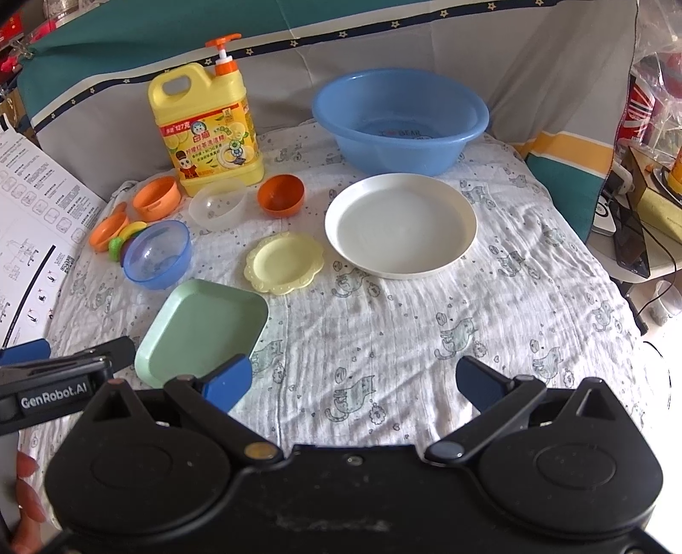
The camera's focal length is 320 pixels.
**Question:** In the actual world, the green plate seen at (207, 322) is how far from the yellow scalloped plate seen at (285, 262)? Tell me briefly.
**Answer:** ~0.117 metres

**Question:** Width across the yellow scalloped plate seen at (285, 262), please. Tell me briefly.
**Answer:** Around 0.098 metres across.

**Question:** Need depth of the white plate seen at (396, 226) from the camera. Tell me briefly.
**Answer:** 0.397 metres.

